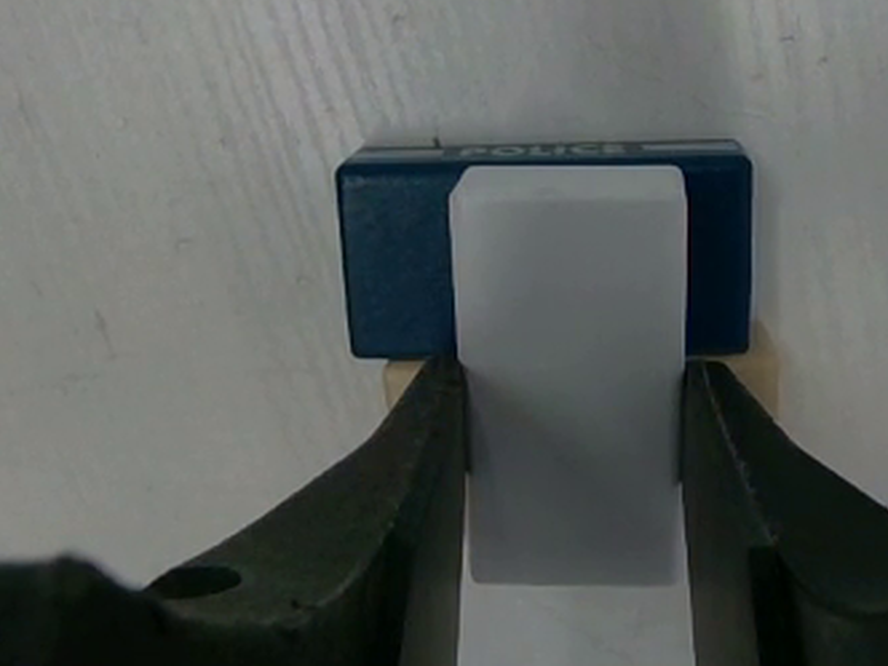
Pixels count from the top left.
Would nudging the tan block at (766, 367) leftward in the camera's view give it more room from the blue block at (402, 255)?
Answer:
no
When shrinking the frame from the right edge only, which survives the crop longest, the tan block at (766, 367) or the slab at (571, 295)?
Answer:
the slab
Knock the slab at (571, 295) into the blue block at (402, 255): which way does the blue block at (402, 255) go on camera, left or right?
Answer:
left
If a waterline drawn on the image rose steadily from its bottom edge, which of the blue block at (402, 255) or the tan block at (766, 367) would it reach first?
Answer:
the tan block
